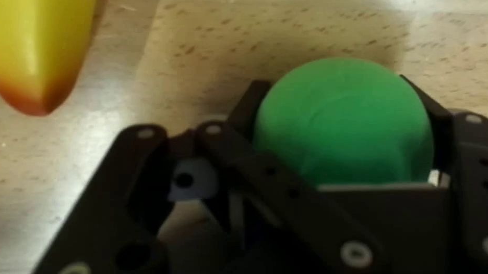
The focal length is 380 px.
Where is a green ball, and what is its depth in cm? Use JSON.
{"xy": [342, 124], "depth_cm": 11.8}
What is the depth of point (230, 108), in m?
0.164
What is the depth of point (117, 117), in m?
0.161
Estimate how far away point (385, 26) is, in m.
0.151
